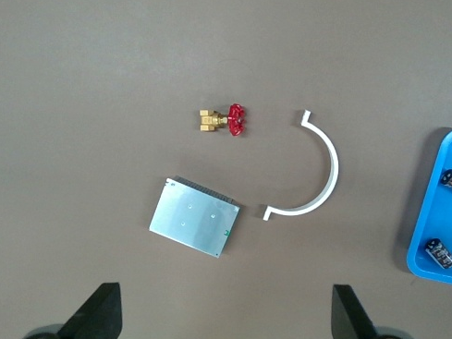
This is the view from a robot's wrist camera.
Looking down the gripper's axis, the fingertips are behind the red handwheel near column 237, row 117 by 0.419 m.
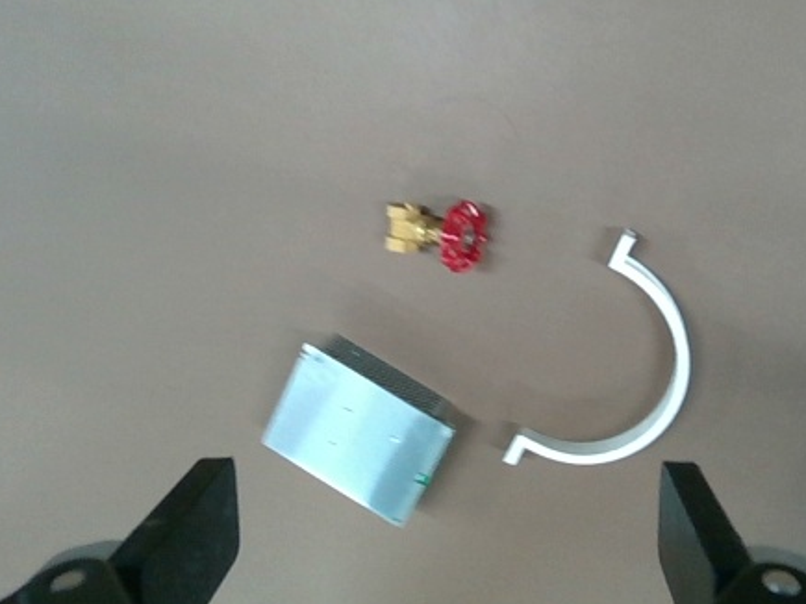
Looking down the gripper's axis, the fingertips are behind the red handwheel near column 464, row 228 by 0.346 m.
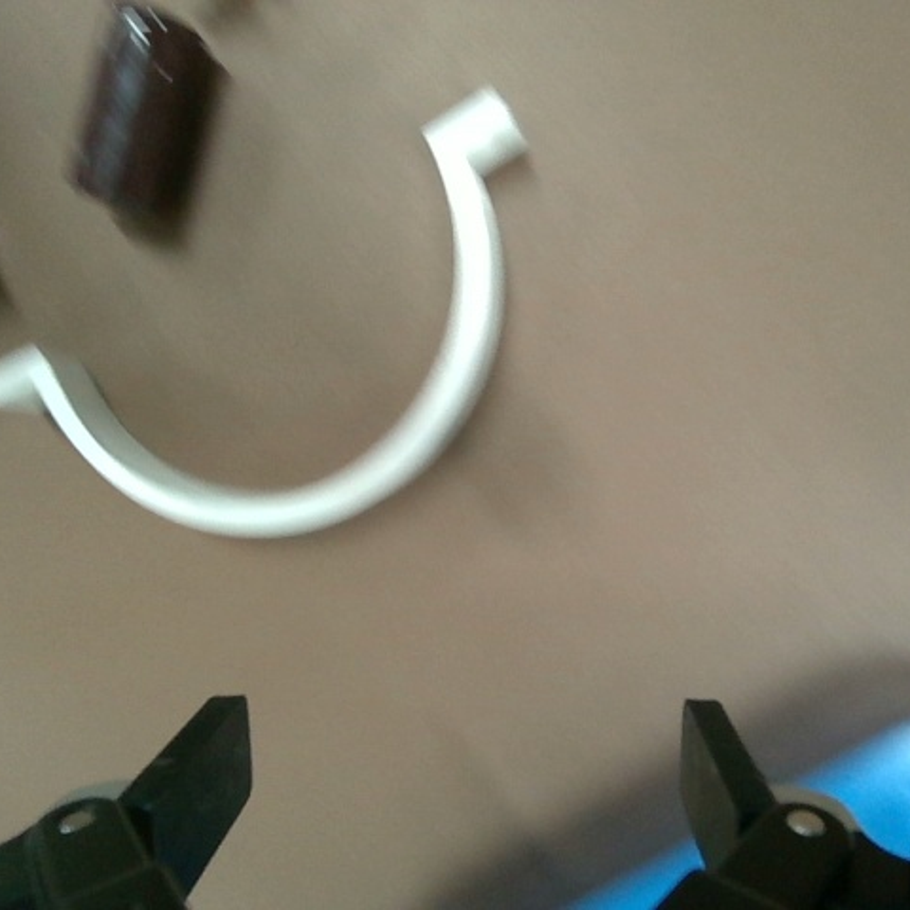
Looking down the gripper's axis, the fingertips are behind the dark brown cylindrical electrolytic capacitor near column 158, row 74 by 0.087 m.
